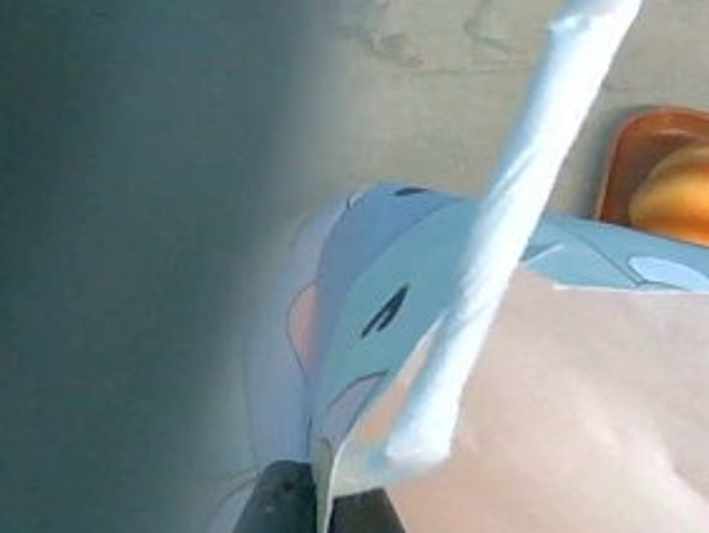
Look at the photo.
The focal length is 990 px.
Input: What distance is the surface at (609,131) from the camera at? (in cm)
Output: 47.5 cm
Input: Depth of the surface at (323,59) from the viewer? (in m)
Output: 0.494 m
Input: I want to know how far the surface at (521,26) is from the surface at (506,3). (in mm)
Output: 19 mm
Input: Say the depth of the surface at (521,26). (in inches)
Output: 20.3 in
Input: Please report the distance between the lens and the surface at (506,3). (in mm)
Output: 526 mm
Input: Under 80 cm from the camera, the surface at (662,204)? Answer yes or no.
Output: yes
